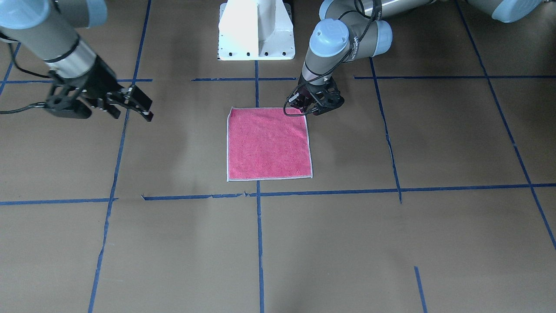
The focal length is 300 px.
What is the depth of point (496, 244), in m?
0.808
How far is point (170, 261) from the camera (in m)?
0.754
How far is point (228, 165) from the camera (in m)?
0.867
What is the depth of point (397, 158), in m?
0.899
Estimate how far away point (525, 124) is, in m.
0.969
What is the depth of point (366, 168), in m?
0.881
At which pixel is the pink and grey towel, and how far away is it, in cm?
(263, 143), 89.4 cm
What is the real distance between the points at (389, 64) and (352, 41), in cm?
45.3
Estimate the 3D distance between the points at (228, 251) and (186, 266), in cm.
11.1
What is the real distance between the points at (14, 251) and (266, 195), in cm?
64.4
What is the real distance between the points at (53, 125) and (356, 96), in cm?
93.7
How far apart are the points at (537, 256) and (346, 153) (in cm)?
56.7
